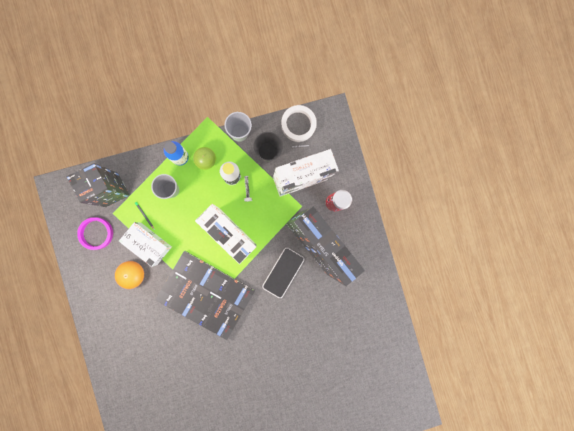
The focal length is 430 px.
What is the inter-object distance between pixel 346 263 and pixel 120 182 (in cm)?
68.9

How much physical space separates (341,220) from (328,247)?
0.311 m

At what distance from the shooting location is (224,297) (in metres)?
1.261

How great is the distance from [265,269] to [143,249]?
351 mm

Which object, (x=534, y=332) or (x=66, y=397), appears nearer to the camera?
(x=66, y=397)

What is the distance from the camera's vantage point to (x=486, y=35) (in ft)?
7.124

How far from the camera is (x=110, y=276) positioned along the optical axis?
4.150 feet

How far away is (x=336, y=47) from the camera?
6.943 ft

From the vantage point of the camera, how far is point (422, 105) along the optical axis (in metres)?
2.135

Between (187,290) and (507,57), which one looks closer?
(187,290)

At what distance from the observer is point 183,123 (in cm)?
205.1

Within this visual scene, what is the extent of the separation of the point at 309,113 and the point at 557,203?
1.564 metres

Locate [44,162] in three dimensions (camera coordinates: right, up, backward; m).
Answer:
(-1.116, 0.243, -2.001)

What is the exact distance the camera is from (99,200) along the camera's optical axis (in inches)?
45.49

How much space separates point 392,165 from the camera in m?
2.113

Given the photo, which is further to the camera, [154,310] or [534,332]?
[534,332]

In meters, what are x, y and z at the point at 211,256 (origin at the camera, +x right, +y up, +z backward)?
(-0.224, -0.120, -1.285)
